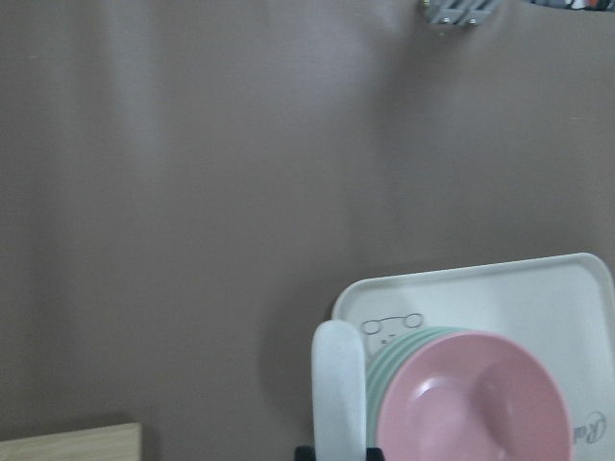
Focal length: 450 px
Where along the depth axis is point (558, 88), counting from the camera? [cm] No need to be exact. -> 50cm
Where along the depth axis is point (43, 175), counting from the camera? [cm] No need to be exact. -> 34cm
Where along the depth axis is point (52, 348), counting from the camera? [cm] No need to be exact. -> 32cm
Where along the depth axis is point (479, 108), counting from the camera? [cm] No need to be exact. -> 47cm
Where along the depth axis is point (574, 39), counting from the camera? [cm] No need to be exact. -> 52cm
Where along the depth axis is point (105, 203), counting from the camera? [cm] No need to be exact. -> 35cm
